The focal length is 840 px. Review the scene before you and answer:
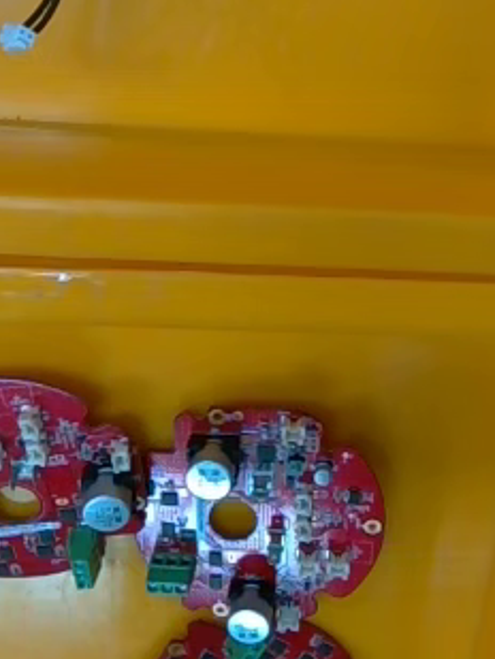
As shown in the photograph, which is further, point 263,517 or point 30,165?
point 263,517

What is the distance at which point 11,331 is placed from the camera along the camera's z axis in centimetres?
27.4

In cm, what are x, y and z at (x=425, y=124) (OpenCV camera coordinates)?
(5.5, -6.3, 25.7)

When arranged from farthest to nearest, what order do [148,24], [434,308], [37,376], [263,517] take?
[263,517] > [37,376] > [148,24] > [434,308]

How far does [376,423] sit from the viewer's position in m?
0.297

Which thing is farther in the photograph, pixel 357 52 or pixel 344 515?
pixel 344 515

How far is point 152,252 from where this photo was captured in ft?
0.662

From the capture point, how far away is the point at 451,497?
12.29 inches

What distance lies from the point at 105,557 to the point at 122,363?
0.268 ft

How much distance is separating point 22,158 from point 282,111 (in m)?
0.079

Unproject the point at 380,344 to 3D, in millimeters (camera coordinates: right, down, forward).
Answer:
(45, 5, 284)

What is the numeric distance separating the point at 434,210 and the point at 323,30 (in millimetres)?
74

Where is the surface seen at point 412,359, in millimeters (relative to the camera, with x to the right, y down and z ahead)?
(57, 10, 287)

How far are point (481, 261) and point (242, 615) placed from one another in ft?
0.532

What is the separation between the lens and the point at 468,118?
10.13 inches

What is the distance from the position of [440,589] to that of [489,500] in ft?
0.146

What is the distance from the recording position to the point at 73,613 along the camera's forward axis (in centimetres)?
32.4

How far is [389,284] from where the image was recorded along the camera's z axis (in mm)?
208

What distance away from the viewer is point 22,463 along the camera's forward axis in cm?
28.0

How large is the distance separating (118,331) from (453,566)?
0.161 m

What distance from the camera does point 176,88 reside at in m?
0.249

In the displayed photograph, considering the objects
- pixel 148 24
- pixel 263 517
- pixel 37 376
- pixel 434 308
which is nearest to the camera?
pixel 434 308

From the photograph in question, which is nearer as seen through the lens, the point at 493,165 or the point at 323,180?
the point at 323,180
